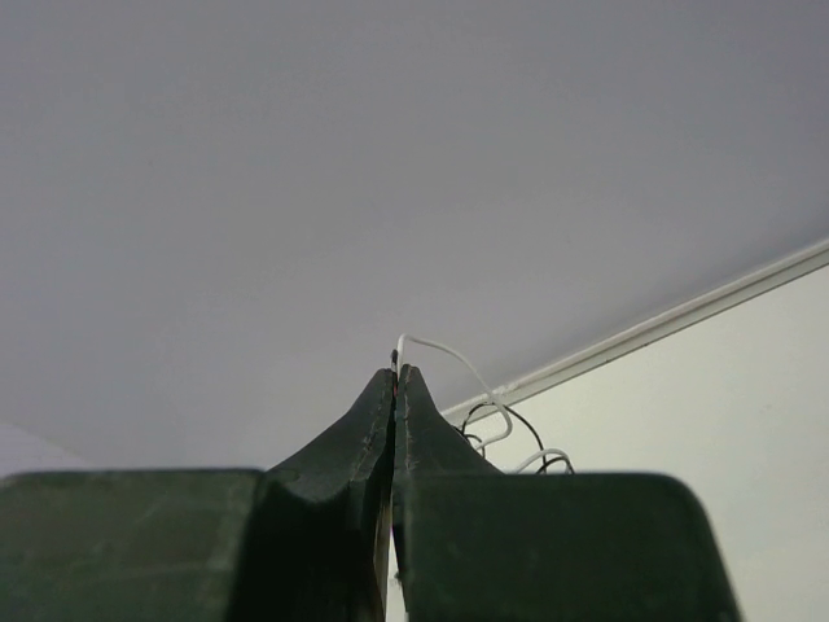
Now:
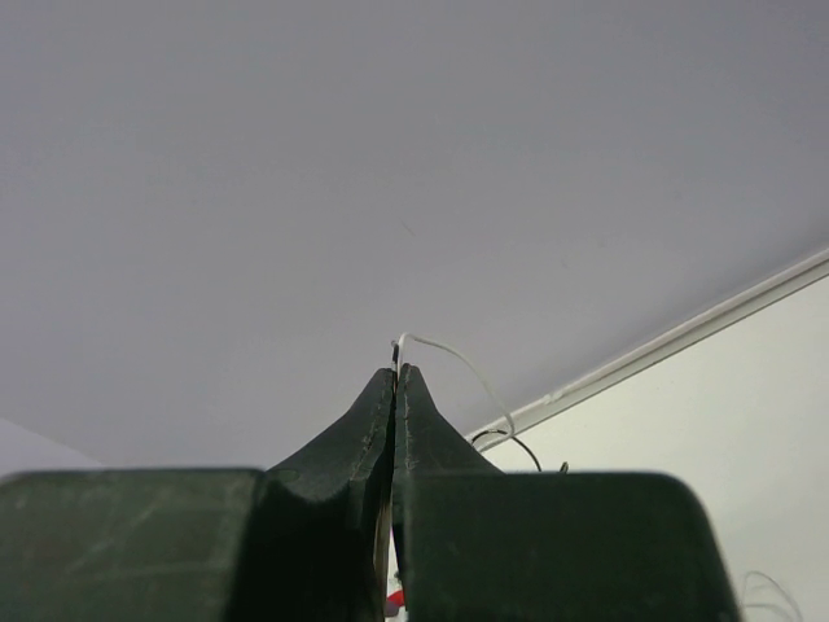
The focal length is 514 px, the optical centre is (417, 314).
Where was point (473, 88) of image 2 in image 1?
[459, 71]
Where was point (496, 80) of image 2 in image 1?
[484, 66]
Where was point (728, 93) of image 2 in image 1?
[706, 104]
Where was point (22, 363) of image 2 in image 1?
out of view
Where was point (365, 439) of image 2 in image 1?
on the gripper
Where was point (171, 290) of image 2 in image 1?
[123, 254]
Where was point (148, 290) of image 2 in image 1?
[97, 252]
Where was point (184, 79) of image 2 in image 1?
[151, 27]
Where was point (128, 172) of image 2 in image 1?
[82, 123]
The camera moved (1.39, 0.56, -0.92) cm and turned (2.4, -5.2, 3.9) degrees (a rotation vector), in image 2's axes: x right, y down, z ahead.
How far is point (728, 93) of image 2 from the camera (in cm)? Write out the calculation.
Match in image 1: (706, 104)
Lens distortion: small
Without the rotation = (706, 104) rotated by (-2.4, 5.2, -3.9) degrees = (750, 96)
Disparity in x = 750 - 728 = 22 px
Pixels from centre = 750 - 417 = 333 px
Depth = (focal length * move right - pixels from centre * move ahead) / disparity = (514 * 1.39 - 333 * (-0.92)) / 22 = (714.46 - (-306.36)) / 22 = 1020.82 / 22 = 46.4 cm
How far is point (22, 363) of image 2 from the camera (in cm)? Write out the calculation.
Match in image 1: out of view, so can't triangulate
Depth: about 68.9 cm
